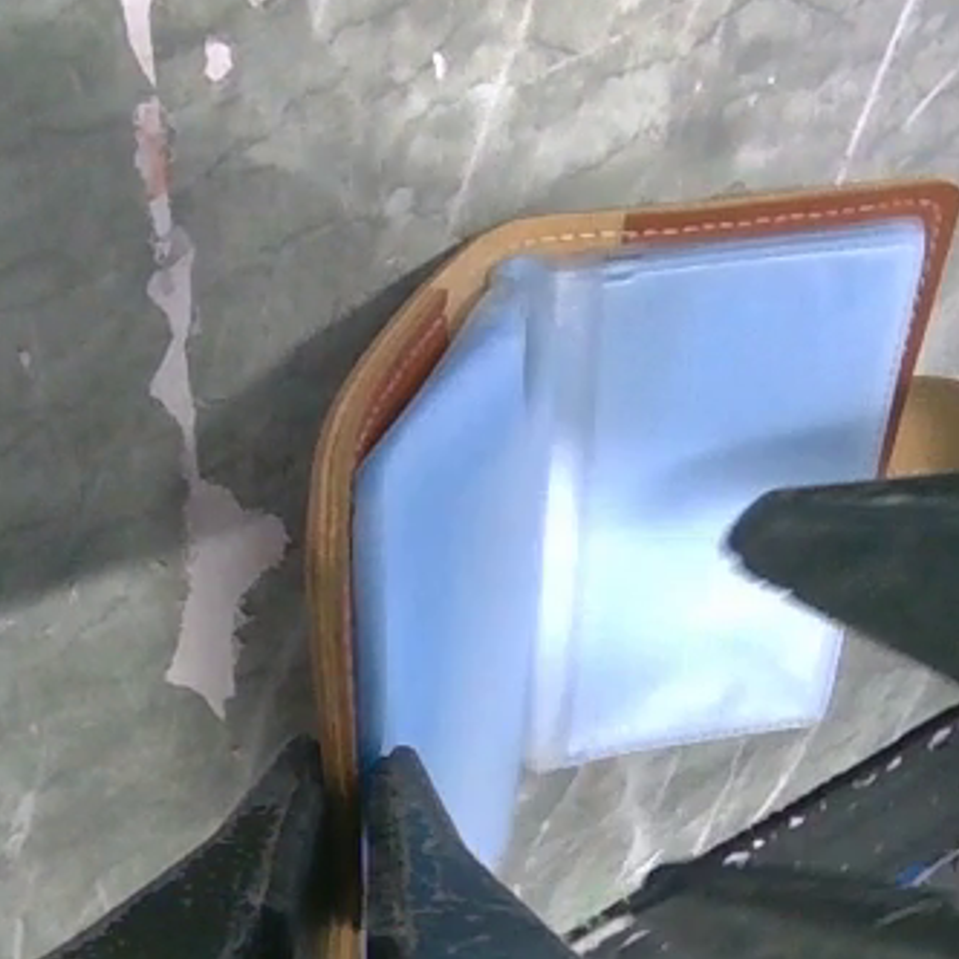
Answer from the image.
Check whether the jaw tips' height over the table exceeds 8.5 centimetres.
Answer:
no
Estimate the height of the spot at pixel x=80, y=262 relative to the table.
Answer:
0.0 centimetres
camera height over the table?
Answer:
13.6 centimetres
